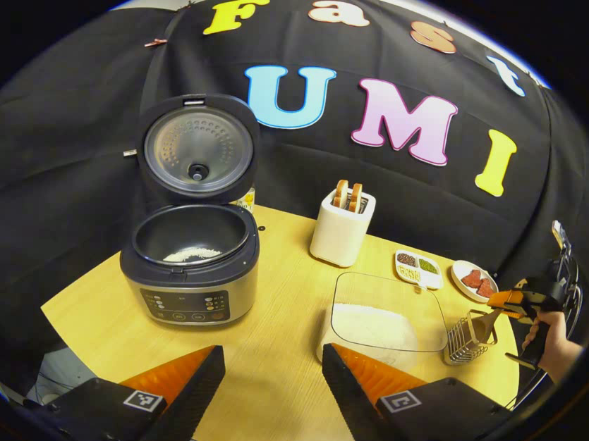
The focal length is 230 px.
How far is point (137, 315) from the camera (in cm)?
36.7
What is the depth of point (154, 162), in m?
0.370
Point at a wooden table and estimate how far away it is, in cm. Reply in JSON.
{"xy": [270, 411], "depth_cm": 24.3}
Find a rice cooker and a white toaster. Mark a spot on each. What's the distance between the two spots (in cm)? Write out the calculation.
Rice cooker: pixel (190, 292), depth ≈ 27.8 cm
White toaster: pixel (341, 229), depth ≈ 49.4 cm
Offset in the image plane ≈ 28.7 cm
Depth offset = 49.4 - 27.8 = 21.6 cm
Distance = √(offset in the image plane² + depth offset²) = √(28.7² + 21.6²) = 35.9 cm
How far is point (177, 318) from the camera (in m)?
0.314
